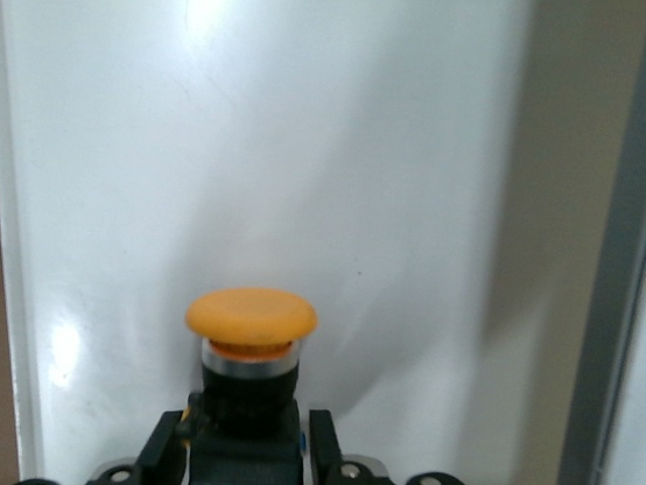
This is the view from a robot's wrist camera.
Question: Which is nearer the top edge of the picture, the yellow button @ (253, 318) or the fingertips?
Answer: the yellow button @ (253, 318)

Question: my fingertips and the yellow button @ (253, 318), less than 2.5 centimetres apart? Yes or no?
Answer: no

